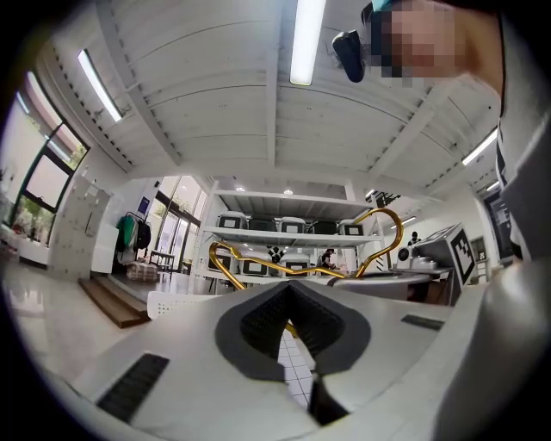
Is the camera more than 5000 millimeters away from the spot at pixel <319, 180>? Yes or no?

no

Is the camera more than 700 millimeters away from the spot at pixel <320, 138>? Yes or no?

yes

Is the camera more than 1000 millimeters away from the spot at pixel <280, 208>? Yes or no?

yes

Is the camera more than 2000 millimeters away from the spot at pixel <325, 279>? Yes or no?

no

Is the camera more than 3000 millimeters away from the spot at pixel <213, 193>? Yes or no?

no

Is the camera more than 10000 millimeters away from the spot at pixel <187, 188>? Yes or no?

no

